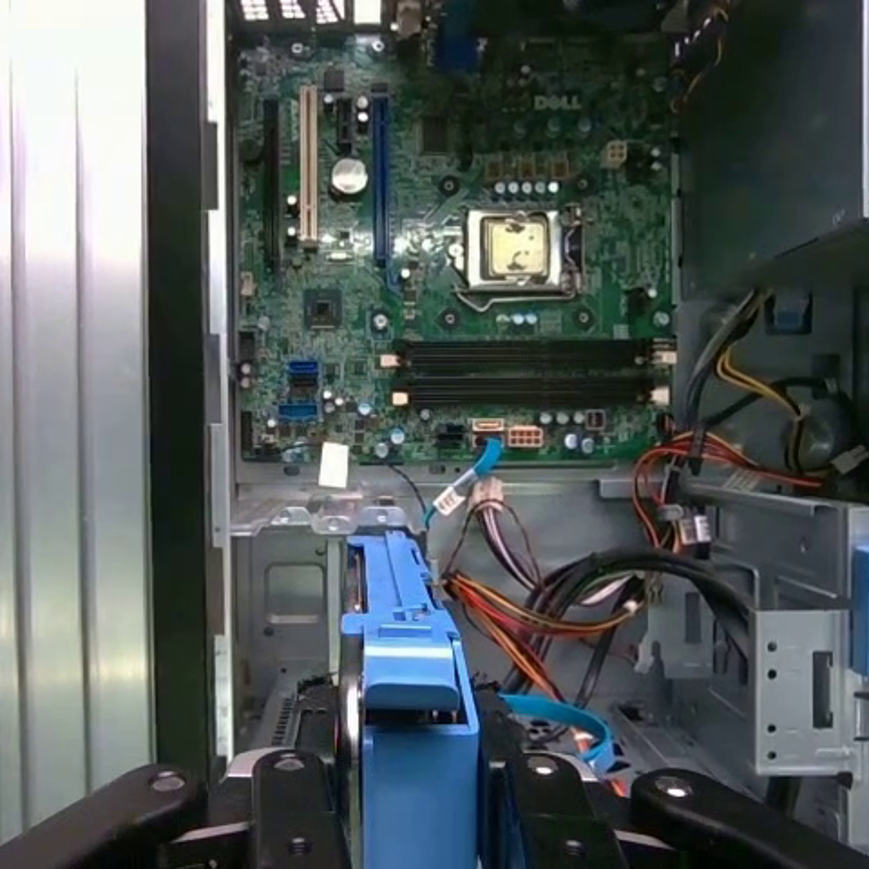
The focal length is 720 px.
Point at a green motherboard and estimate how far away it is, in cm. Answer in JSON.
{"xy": [455, 270], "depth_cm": 40.5}
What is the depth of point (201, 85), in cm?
25.2
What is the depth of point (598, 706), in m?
0.420
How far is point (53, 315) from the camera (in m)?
0.429
